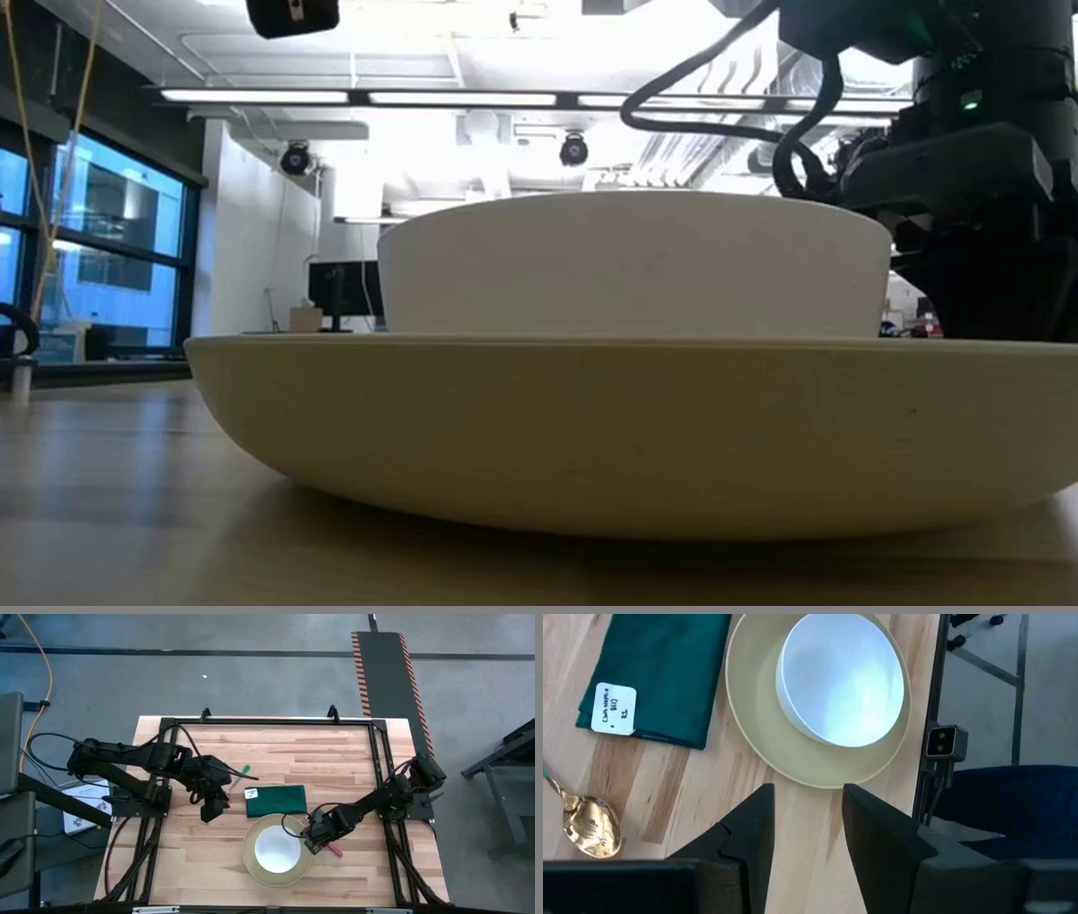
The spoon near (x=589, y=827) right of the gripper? No.
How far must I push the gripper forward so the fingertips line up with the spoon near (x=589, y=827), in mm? 137 millimeters.
